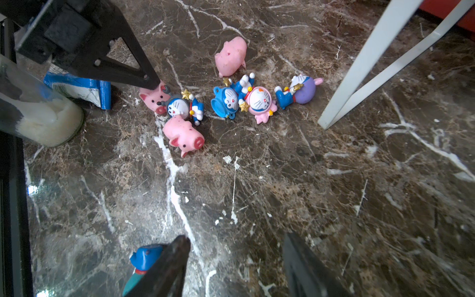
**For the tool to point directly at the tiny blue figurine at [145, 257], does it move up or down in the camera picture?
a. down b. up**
a

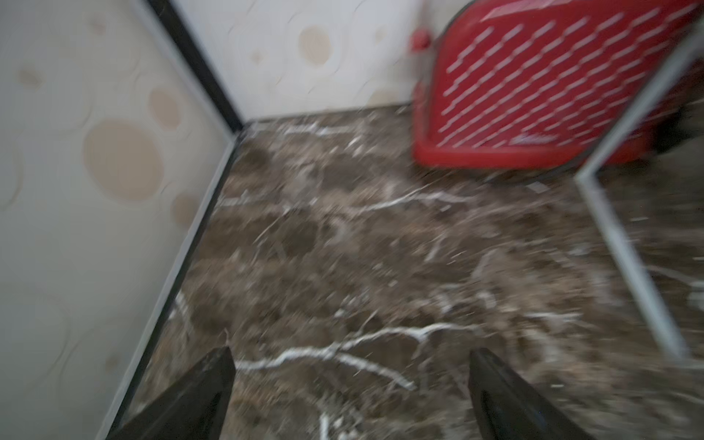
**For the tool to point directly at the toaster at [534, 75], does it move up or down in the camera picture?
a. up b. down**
a

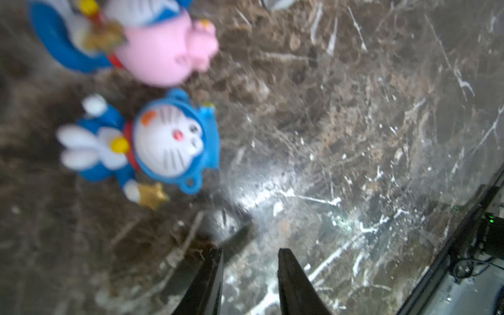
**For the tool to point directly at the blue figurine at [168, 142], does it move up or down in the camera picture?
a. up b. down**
a

